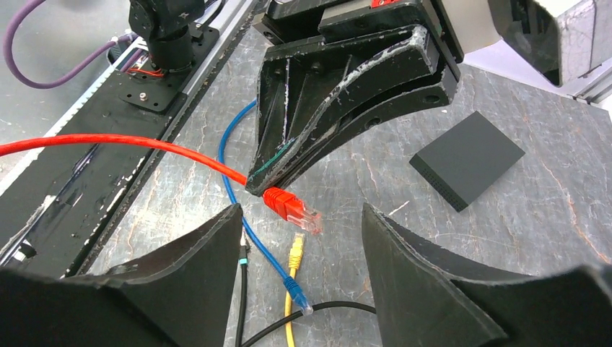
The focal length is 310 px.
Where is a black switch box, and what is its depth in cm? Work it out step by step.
Location: (468, 157)
Edges: (444, 133), (491, 184)
Apparent size = √((491 - 444)² + (184 - 133)²) = 69 px
Real size ≈ 9.7 cm
Distance = focal length × real size / apparent size = 310 × 9.7 / 69 = 43.6 cm
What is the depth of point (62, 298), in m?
0.04
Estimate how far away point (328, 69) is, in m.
0.17
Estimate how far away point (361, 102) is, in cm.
15.6
